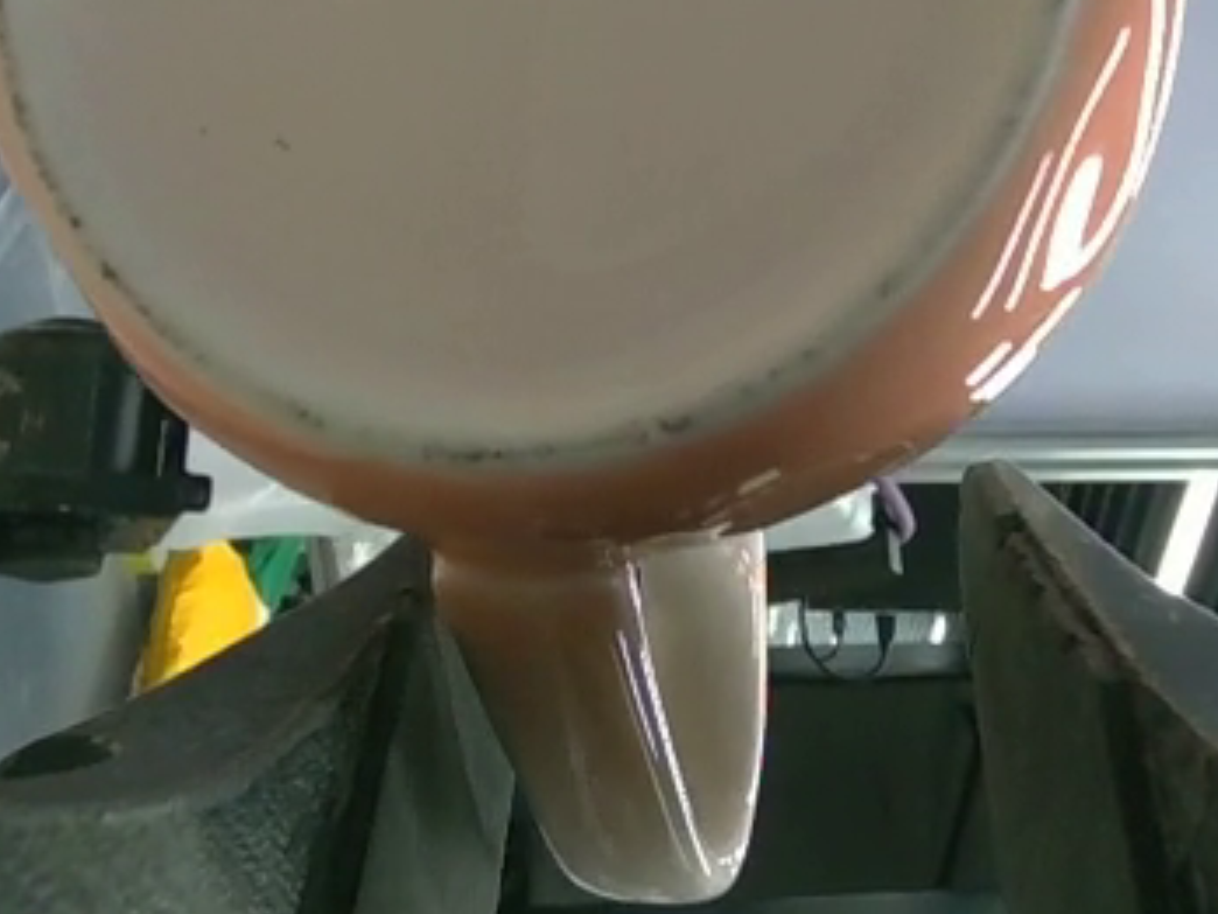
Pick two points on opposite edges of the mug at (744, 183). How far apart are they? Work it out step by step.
Physical size ≈ 7.1 cm
Edge pixels: (15, 183), (1139, 183)
Apparent size = 1139 - 15 = 1124 px
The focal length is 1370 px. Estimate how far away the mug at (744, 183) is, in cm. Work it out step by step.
Distance from the camera = focal length · physical size / apparent size = 1370 · 7.1 / 1124 = 8.7 cm
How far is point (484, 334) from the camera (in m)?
0.08
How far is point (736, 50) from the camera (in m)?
0.08
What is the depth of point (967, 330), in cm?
8.2
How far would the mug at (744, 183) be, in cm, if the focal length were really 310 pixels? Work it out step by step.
Distance from the camera = focal length · physical size / apparent size = 310 · 7.1 / 1124 = 2.0 cm
